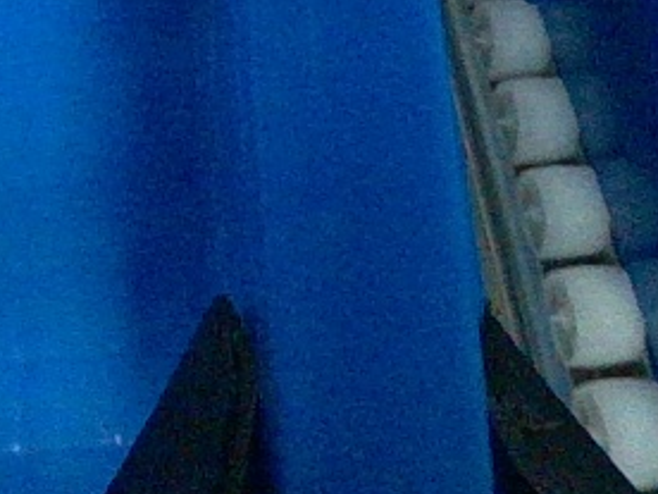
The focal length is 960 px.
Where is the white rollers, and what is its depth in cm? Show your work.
Location: (573, 223)
Opposite edges: (558, 165), (572, 261)
Size in pixels = sqrt((572 - 558)^2 + (261 - 165)^2) = 97 px
Physical size: about 3.1 cm
Depth = focal length * physical size / size in pixels = 960 * 3.1 / 97 = 30.7 cm
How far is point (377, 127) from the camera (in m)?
0.076
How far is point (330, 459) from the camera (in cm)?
7.2
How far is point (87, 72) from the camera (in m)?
0.242
